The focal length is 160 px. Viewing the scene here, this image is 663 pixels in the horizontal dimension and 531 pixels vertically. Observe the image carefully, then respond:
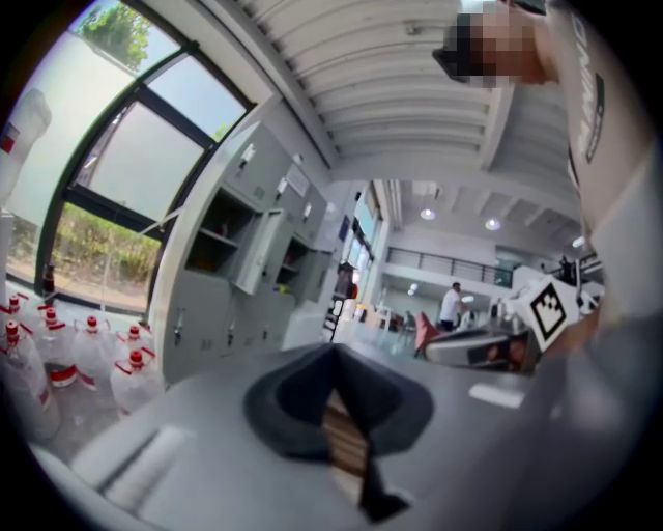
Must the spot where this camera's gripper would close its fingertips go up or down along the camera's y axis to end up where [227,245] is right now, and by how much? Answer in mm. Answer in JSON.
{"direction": "up", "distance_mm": 189}

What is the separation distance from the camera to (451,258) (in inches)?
230.51

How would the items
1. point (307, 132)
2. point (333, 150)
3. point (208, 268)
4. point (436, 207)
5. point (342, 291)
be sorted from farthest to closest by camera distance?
point (436, 207)
point (342, 291)
point (333, 150)
point (307, 132)
point (208, 268)

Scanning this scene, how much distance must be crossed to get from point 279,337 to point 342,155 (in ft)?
7.982

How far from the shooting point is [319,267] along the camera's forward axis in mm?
1218

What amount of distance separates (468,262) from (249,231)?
7.790 metres

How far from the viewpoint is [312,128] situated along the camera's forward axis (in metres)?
1.437

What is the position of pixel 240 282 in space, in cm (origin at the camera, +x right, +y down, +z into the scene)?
(-43.9, 7.4, 67.9)

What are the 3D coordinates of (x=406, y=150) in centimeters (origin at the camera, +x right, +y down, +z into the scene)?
(90.8, -145.2, 160.0)

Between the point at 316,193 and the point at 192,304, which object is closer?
the point at 192,304

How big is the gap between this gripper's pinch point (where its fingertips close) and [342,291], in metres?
2.864

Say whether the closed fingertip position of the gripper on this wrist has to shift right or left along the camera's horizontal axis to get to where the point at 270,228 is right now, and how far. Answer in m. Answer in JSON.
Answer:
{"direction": "left", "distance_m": 0.301}

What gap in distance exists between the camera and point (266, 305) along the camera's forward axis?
1.019m

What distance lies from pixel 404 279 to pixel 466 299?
277.5 cm

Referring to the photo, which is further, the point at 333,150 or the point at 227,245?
the point at 333,150

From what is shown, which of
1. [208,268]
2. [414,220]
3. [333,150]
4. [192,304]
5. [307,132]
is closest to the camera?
[192,304]

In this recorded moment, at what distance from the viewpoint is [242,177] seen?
26.75 inches

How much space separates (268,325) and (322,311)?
693 millimetres

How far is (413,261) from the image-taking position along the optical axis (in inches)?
258.39

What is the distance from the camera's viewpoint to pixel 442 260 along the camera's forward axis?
6023 mm

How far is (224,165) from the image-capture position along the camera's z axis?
0.608 meters

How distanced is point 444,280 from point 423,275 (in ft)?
3.092

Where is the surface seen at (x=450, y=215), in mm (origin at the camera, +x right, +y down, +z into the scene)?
(4893, -2185, 5575)

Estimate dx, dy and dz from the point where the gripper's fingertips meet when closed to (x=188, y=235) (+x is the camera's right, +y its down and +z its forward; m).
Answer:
(-0.639, -0.188, 0.421)

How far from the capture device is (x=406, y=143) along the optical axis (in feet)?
4.960

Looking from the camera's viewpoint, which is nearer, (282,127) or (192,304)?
(192,304)

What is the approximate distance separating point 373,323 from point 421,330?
9.774ft
